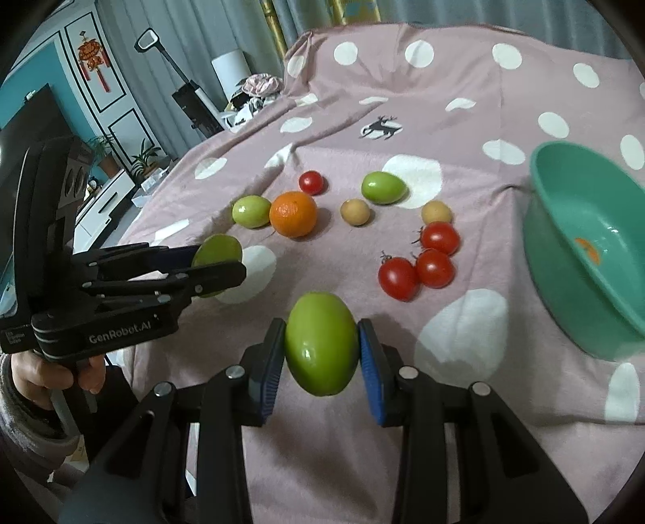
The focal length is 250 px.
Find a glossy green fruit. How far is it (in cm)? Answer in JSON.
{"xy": [321, 337], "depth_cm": 9.9}
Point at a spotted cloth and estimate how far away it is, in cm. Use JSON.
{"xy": [451, 110], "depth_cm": 35.4}
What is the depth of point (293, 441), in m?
0.123
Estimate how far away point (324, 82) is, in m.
0.524
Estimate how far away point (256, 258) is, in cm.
24.1
